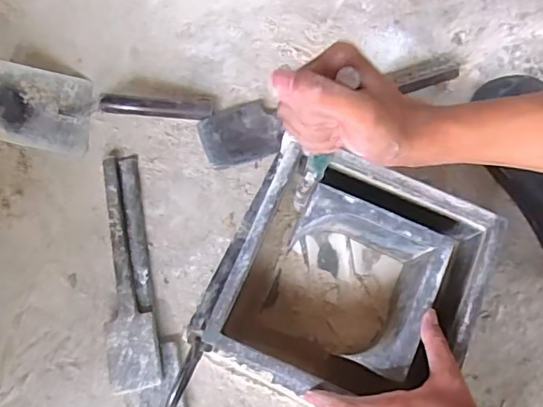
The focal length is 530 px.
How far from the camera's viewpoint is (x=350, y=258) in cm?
58.6

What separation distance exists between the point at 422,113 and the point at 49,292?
1.593ft

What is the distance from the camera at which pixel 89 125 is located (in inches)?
26.67

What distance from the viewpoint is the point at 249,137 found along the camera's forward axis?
64.4 cm

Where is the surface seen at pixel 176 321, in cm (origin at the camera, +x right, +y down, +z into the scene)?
(-11.1, 13.7, 60.9)

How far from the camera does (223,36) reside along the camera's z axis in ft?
2.327

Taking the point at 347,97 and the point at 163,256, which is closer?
the point at 347,97

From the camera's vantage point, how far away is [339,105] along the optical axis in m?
0.312

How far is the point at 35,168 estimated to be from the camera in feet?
2.180

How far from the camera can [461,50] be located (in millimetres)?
721

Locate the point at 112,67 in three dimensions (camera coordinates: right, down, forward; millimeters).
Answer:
(-213, -182, 706)

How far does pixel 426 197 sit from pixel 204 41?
1.217 ft

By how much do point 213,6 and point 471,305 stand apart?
0.505 meters

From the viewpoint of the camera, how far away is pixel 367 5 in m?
0.722

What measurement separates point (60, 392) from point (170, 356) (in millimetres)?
132

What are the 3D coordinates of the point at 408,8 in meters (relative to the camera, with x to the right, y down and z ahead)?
(0.188, -0.267, 0.730)

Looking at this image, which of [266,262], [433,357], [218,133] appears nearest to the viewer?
[433,357]

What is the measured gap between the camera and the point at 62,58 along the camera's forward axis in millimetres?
704

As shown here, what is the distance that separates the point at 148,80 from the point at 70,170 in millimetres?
156

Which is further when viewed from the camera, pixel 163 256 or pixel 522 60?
pixel 522 60

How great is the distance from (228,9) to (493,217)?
0.440 metres

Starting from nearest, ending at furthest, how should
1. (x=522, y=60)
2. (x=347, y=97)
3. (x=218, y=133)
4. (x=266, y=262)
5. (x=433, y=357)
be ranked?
(x=347, y=97) → (x=433, y=357) → (x=266, y=262) → (x=218, y=133) → (x=522, y=60)

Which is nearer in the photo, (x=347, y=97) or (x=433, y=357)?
(x=347, y=97)
